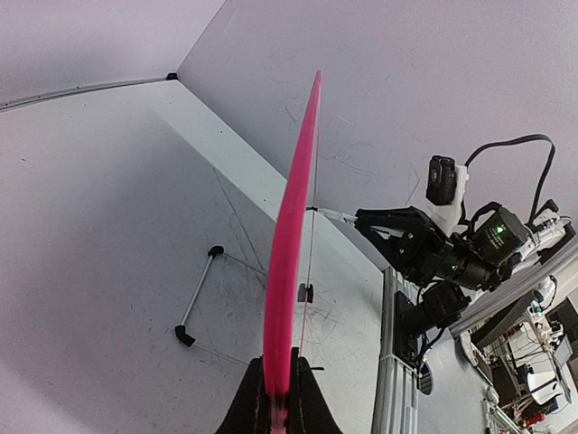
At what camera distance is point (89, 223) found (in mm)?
314

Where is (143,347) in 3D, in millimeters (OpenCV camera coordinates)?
(-139, 136, 267)

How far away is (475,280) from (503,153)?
394 mm

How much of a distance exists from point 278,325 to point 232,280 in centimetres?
35.3

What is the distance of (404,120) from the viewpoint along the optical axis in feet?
2.015

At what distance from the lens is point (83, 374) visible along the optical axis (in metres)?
0.209

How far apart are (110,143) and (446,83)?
65.3 centimetres

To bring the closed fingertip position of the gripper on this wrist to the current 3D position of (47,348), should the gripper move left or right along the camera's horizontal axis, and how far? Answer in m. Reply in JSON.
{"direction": "left", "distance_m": 0.208}

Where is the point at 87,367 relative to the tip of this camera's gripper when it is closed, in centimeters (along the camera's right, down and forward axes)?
(-17.6, 8.9, 12.2)

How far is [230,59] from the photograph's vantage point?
2.214 ft

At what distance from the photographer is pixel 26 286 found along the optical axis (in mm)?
219

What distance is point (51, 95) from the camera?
38.7 cm

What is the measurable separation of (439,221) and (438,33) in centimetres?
45.3

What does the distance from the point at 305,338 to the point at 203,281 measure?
170 millimetres

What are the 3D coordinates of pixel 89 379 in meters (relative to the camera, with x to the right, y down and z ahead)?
(-0.171, 0.150, 0.210)

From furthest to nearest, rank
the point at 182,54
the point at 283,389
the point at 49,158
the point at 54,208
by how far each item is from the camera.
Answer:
1. the point at 182,54
2. the point at 49,158
3. the point at 54,208
4. the point at 283,389

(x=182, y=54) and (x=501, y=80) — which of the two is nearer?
(x=501, y=80)

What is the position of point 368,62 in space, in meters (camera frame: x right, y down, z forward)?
(0.186, -0.319, 0.592)

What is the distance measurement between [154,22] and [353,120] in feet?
1.551

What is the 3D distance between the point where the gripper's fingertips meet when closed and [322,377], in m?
0.351

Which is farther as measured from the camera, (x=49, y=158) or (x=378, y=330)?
(x=378, y=330)

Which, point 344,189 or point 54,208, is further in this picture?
point 344,189

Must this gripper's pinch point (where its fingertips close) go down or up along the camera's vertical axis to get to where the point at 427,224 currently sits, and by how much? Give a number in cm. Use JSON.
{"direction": "up", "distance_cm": 3.6}

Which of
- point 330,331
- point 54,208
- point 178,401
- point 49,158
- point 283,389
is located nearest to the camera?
point 283,389

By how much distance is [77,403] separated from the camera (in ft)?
0.612

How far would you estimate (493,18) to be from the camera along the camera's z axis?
461mm

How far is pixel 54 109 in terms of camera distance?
0.372 metres
